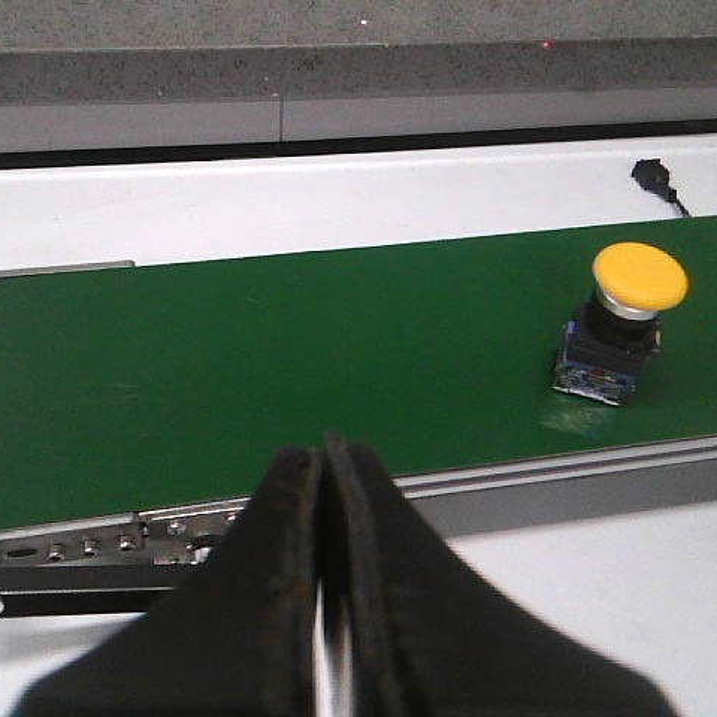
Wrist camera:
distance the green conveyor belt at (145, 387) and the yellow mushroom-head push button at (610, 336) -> approx 0.217 metres
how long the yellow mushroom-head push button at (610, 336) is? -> I'd put the yellow mushroom-head push button at (610, 336) at 0.077 metres.
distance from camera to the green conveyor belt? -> Roughly 0.353 metres.
